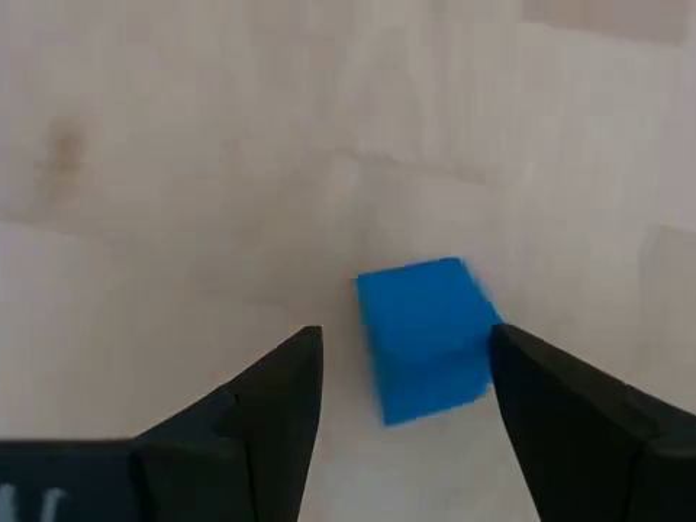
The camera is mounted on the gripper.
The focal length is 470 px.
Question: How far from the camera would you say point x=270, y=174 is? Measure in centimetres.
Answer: 12.1 cm.

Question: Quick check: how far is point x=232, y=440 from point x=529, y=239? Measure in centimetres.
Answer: That's roughly 9.5 cm.

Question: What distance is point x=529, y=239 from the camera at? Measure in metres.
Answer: 0.123 m from the camera.

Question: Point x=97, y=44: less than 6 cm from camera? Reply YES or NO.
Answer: NO

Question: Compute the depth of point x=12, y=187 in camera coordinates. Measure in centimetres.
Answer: That's 11.9 cm.

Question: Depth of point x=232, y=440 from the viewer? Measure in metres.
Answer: Maybe 0.057 m.

